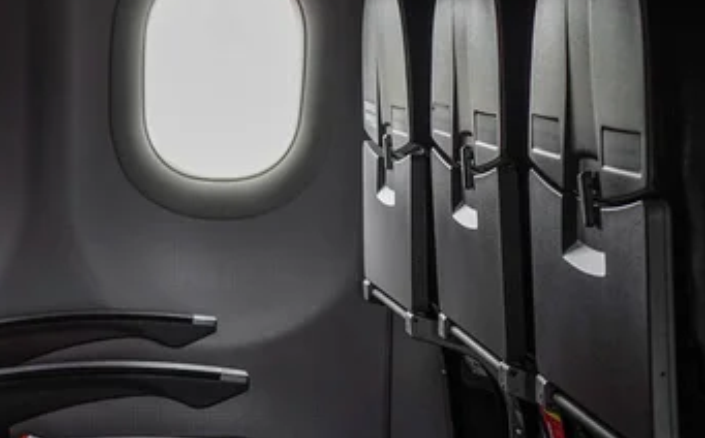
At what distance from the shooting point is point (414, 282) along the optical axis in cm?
320

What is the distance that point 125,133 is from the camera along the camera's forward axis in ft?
14.4

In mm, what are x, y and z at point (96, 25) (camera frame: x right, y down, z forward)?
(-694, -524, 4358)

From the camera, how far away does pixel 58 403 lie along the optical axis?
10.7 ft

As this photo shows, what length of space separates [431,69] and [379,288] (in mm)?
672

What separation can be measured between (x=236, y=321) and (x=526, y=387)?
2135 millimetres

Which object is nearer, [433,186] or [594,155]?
[594,155]

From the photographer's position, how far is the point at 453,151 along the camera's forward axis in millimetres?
2845

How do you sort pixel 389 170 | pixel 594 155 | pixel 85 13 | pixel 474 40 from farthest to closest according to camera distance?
pixel 85 13 > pixel 389 170 > pixel 474 40 > pixel 594 155

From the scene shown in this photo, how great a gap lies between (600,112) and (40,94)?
2626mm

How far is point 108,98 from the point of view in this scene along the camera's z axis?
4379 millimetres

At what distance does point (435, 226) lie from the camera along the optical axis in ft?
10.1

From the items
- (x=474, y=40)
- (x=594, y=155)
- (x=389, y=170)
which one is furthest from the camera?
(x=389, y=170)

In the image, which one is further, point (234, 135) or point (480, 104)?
point (234, 135)

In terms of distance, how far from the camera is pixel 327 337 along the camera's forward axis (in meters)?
4.62

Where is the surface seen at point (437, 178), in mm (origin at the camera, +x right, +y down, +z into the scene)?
(157, -75, 3012)

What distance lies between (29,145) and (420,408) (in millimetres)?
1345

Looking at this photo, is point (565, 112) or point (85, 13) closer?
point (565, 112)

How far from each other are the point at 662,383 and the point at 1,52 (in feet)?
9.35

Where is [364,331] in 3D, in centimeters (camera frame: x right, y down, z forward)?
(4, 32, 463)

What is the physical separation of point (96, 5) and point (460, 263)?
1.88m

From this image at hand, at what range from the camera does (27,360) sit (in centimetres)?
387

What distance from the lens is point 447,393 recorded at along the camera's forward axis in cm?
327
